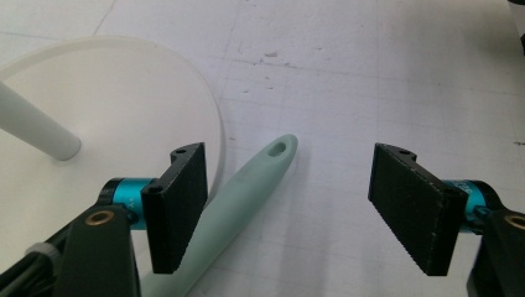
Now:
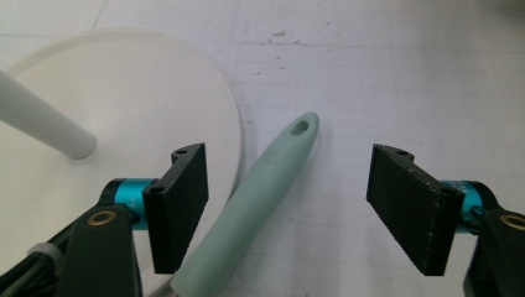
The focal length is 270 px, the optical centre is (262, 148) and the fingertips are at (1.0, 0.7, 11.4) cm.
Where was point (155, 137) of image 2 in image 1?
[140, 144]
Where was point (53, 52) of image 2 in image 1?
[52, 55]
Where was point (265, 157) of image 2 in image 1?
[239, 175]
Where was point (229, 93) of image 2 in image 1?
[215, 108]
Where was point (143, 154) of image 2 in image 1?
[126, 159]
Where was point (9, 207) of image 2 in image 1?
out of view
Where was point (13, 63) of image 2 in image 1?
[11, 62]
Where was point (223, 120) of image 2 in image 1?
[206, 134]
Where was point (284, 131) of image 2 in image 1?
[261, 151]
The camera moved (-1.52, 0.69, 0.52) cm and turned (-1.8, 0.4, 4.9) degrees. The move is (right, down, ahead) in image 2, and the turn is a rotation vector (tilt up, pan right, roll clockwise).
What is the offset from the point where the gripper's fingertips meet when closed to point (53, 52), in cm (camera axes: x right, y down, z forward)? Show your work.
Match in image 1: (52, 55)
Lens distortion: small
Without the rotation = (52, 55) rotated by (1.8, -0.4, -4.9) degrees = (39, 64)
Disparity in x = 39 - 53 = -14 px
Pixels from centre = 39 - 262 = -223 px
Depth = (focal length · move right - pixels from centre · move ahead) / disparity = (270 · (-1.52) - (-223) · 0.52) / (-14) = (-410.4 - (-115.96)) / (-14) = -294.44 / (-14) = 21.0 cm
Right of the camera ≈ -16.5 cm
Down from the camera ≈ -7.6 cm
Offset = (right, down, depth) - fingertips = (-16.5, -7.6, 21.0) - (1.0, 0.7, 11.4) = (-17.5, -8.3, 9.6) cm
If I closed now, would that point be between the fingertips? no
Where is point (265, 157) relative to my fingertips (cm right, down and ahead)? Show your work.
Match in image 1: (239, 175)
Lens distortion: small
Without the rotation = (239, 175) rotated by (1.8, -0.4, -4.9) degrees = (239, 168)
Disparity in x = 239 - 265 = -26 px
Pixels from centre = 239 - 262 = -23 px
Depth = (focal length · move right - pixels from centre · move ahead) / disparity = (270 · (-1.52) - (-23) · 0.52) / (-26) = (-410.4 - (-11.96)) / (-26) = -398.44 / (-26) = 15.3 cm
Right of the camera = (x - centre x) · depth / focal length = (265 - 262) · 15.3 / 270 = 0.2 cm
Down from the camera = (y - centre y) · depth / focal length = (157 - 148) · 15.3 / 270 = 0.5 cm
Offset = (right, down, depth) - fingertips = (0.2, 0.5, 15.3) - (1.0, 0.7, 11.4) = (-0.8, -0.2, 3.9) cm
If I closed now, would that point be between the fingertips? no
